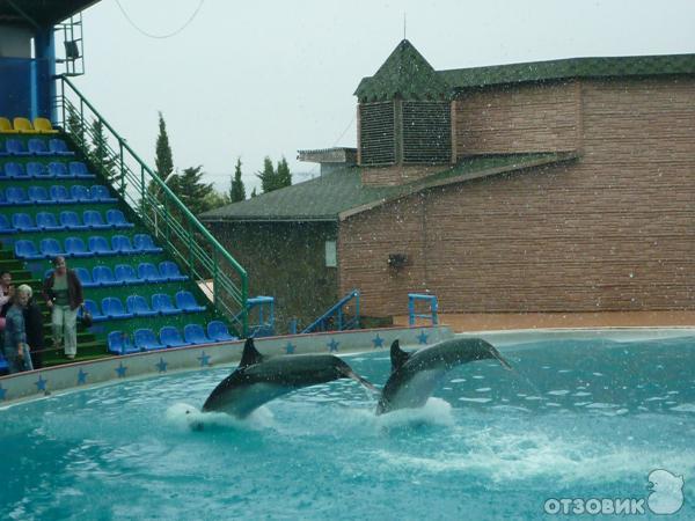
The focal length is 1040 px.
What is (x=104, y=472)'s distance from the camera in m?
10.9

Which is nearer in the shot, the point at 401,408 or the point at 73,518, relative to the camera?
the point at 73,518

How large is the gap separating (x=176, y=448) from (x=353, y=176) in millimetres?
19131

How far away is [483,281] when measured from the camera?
86.0 ft

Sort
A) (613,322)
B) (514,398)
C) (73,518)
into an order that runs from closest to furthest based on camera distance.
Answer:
(73,518), (514,398), (613,322)

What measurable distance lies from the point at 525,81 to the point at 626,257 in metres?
5.06

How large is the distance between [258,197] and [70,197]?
9.17m

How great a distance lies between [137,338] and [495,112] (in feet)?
42.1

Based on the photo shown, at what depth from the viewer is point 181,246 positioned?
4766cm

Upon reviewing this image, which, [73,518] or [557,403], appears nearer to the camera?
[73,518]

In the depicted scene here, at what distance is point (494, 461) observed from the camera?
1072cm

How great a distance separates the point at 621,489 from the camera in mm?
9781

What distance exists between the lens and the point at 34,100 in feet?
80.5

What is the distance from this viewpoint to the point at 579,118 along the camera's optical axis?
2566 centimetres

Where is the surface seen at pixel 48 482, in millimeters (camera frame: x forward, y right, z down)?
(10586, -3039, 2251)

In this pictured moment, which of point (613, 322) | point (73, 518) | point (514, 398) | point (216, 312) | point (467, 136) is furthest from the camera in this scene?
point (467, 136)

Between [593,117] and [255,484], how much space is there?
17.9 metres

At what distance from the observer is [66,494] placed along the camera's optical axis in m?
10.1

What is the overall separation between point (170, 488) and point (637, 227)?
1810 centimetres

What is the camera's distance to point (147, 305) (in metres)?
19.0

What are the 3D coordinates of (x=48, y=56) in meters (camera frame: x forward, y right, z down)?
(24.58, -7.06, -4.82)

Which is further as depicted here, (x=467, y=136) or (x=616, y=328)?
(x=467, y=136)

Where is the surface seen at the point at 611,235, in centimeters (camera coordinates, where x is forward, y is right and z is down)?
(2578, 651, -62)
